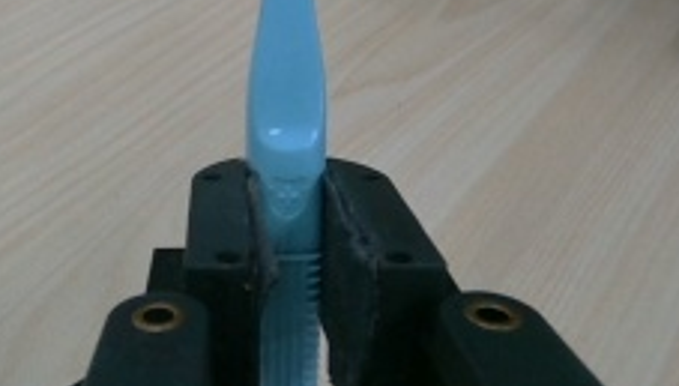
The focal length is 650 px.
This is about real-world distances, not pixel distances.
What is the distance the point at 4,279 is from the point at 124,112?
0.287 ft

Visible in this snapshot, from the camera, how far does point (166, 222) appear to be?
0.229 metres

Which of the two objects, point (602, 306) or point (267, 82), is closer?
point (267, 82)

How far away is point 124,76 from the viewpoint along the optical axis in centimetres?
27.4

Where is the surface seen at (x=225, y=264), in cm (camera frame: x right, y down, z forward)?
(-1.3, 0.8, 7.4)

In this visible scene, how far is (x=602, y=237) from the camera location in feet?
0.847

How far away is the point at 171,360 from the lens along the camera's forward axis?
0.202 feet

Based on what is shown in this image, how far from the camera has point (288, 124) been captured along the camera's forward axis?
94mm

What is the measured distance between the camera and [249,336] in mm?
75

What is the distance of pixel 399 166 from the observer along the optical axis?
0.265 m

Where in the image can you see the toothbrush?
[288, 1]

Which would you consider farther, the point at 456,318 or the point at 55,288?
the point at 55,288

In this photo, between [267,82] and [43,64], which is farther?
[43,64]

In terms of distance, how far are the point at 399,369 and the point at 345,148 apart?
19.1 centimetres

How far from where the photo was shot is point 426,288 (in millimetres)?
77

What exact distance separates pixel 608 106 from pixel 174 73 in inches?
7.61

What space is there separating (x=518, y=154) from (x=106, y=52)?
18.4 cm

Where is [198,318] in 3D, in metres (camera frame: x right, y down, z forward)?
(-0.015, 0.013, 0.068)
